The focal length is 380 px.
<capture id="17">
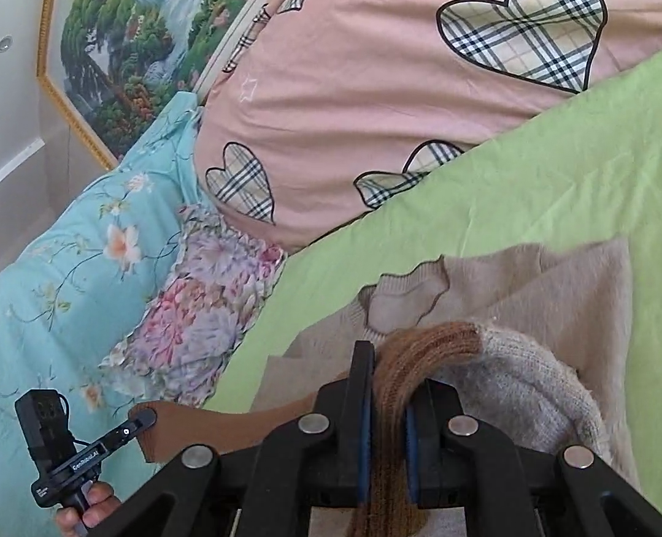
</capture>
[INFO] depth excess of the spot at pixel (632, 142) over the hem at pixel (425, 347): 0.17 m
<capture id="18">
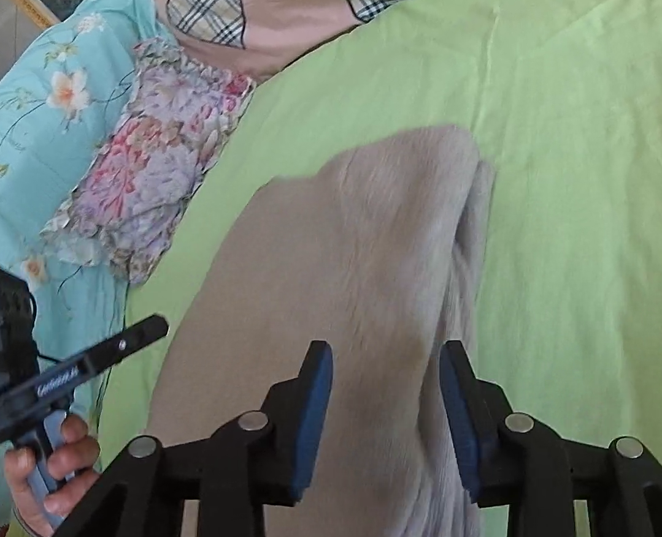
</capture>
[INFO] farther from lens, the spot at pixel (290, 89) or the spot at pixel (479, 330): the spot at pixel (290, 89)
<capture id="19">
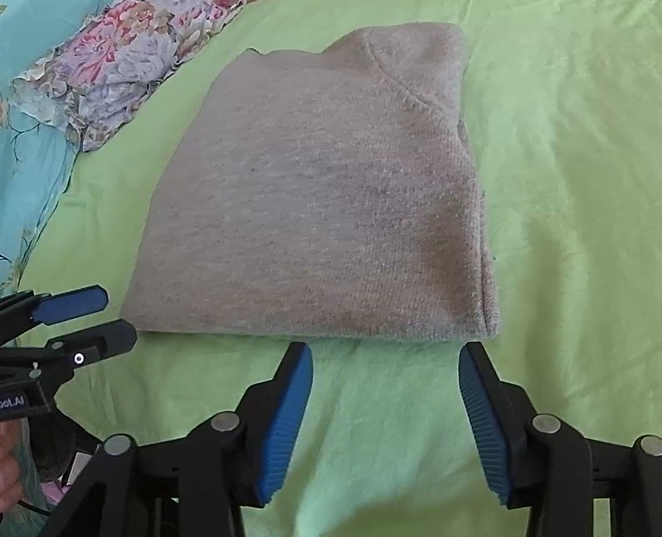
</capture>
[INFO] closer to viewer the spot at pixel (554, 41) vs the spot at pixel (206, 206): the spot at pixel (206, 206)
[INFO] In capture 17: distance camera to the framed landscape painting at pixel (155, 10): 0.81 m
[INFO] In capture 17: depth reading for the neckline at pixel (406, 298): 0.42 m
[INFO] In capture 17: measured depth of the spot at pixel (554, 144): 0.36 m
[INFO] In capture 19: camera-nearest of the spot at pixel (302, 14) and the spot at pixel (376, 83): the spot at pixel (376, 83)
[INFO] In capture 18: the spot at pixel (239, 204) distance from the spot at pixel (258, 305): 0.27 m
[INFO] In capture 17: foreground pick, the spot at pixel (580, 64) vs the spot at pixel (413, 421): the spot at pixel (413, 421)
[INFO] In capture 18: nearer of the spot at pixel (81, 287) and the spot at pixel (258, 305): the spot at pixel (258, 305)
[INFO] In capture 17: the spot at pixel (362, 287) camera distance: 0.48 m
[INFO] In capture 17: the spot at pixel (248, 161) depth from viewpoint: 0.69 m
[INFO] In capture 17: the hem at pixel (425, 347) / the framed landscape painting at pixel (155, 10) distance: 1.17 m
